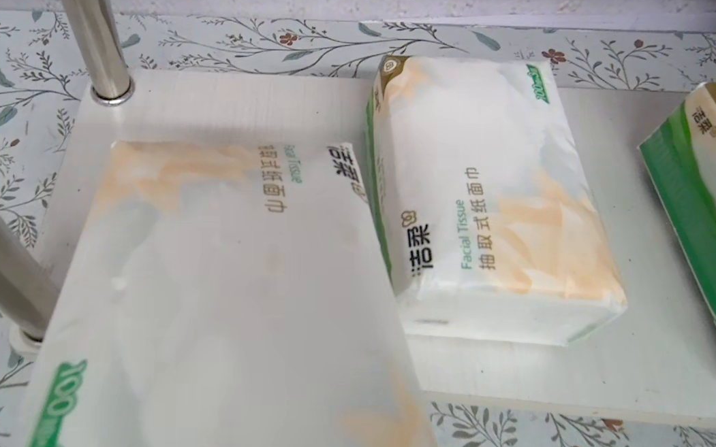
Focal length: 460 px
> What is the distance between the camera and the surface at (13, 440)?
Its depth is about 0.060 metres.
> Which is more close to camera, the surface at (379, 167) or the surface at (321, 69)?
Looks like the surface at (379, 167).
> In terms of distance from the camera, does the surface at (482, 176) exceed the surface at (693, 152)? (Y/N)
N
> Not the pixel distance, the real one: how far is the surface at (547, 424) from the surface at (482, 176)?
It comes to 0.159 metres.
> Check whether the distance from the camera to the surface at (547, 424) exceeds 0.5 metres. (Y/N)
N
> How far is the surface at (621, 332) from where the picture was taken?
I'd estimate 0.270 metres.
> Give the 3D distance separating the surface at (379, 167) and the surface at (621, 332).
Looks like 0.141 metres.
